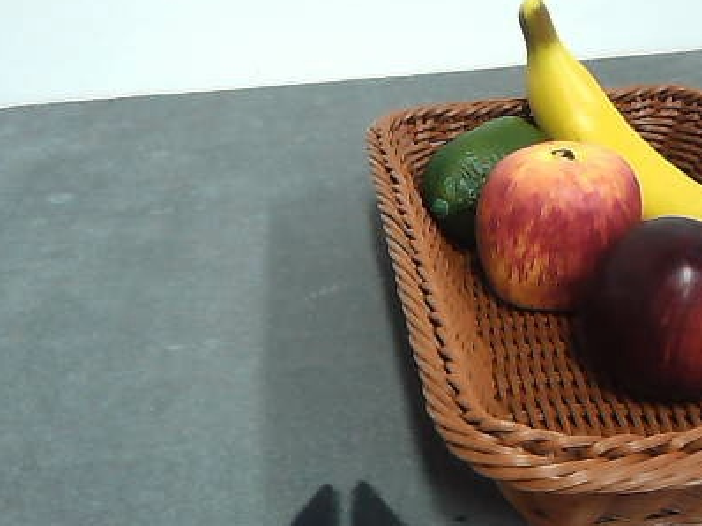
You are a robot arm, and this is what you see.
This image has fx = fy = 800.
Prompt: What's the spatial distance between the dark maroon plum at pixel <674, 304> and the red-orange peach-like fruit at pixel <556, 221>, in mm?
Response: 64 mm or so.

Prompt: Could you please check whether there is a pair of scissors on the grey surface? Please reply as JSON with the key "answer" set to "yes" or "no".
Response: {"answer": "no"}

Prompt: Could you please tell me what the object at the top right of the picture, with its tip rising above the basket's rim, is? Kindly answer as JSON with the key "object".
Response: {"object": "banana"}

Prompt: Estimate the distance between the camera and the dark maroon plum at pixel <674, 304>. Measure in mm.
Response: About 274 mm.

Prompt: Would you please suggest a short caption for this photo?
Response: Fruit in a woven basket

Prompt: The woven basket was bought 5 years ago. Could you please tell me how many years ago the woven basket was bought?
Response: The woven basket was bought 5 years ago.

